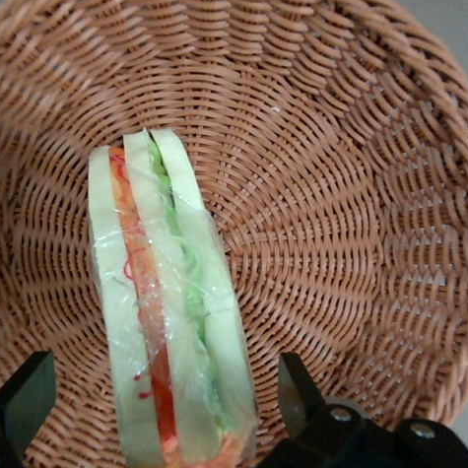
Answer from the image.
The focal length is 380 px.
which direction should the robot hand go, and how much, to face the basket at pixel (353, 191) straight on
Measure in m. Digits only. Positive means left and down.
-0.099, -0.068
how far from the sandwich are the gripper tips right now
Measure in m. Digits only.
0.041
How much more must the gripper move forward for its fingers to be level with the basket? Measure in m. Digits only.
0.060
